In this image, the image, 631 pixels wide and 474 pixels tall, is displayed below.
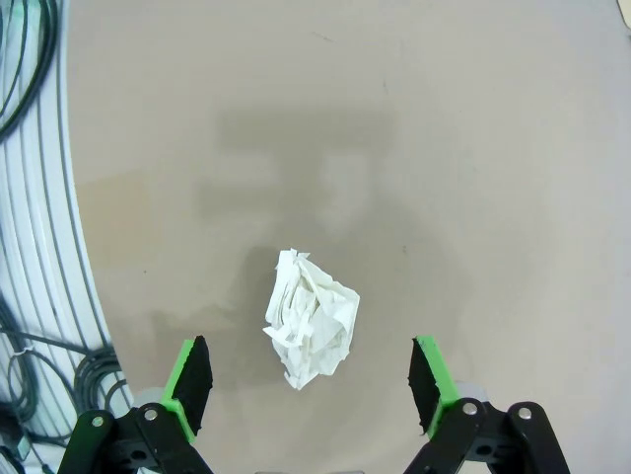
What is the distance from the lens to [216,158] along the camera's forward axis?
15.1 centimetres

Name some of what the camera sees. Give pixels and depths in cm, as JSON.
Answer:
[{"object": "crumpled white paper ball", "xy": [311, 318], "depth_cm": 14.6}]

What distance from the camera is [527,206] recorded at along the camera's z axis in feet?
0.523

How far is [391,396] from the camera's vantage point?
178 millimetres

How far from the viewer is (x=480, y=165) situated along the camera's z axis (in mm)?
155

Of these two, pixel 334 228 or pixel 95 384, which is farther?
pixel 95 384

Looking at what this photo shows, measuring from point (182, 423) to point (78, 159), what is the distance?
137mm

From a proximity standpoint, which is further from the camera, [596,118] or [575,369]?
[575,369]

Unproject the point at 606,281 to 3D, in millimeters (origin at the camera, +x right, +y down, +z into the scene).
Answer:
(182, 22, 171)

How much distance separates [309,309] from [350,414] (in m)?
0.075

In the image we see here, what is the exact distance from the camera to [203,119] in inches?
5.79

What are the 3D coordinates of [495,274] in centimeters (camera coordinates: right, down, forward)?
(9.1, 1.4, 16.6)

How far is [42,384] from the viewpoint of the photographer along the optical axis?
1.076ft

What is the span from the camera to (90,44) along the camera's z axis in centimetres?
13.6

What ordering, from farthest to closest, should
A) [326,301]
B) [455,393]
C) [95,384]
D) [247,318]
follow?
[95,384] → [247,318] → [326,301] → [455,393]

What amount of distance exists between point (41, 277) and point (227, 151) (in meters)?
0.308

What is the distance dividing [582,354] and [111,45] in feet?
1.069

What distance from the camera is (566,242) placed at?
16.4cm
